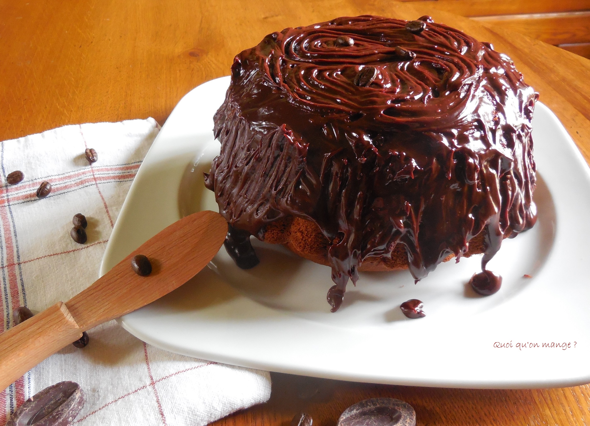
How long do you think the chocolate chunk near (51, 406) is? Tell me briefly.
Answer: 4.0 centimetres or so.
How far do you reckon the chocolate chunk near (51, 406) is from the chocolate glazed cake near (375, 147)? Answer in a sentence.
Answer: I get 20.3 centimetres.
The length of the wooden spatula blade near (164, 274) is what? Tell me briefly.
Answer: Best guess, 9.7 centimetres.
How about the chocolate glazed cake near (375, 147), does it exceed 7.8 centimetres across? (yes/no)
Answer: Yes.
